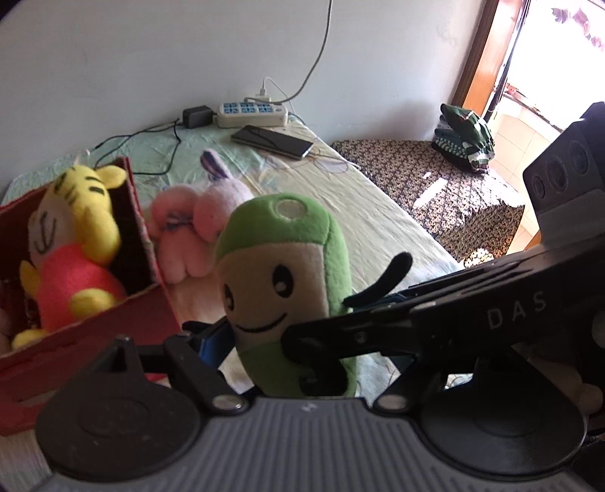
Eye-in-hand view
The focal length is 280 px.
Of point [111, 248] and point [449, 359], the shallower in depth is point [449, 359].
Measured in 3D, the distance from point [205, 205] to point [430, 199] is 66.5 centimeters.
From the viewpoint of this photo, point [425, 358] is 7.6 centimeters away.
